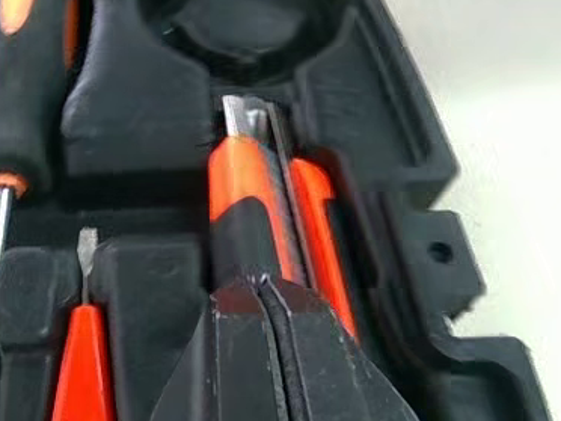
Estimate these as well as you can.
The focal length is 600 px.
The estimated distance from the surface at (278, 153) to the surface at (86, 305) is 56 mm.
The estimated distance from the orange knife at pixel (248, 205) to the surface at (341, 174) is 27 mm.
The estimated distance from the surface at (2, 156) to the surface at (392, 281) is 87 mm.
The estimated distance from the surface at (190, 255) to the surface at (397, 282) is 41 mm.
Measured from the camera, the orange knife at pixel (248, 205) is 120 mm away.
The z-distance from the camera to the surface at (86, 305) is 112 mm.
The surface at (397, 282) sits 119 mm from the camera.
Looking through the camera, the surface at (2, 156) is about 126 mm away.
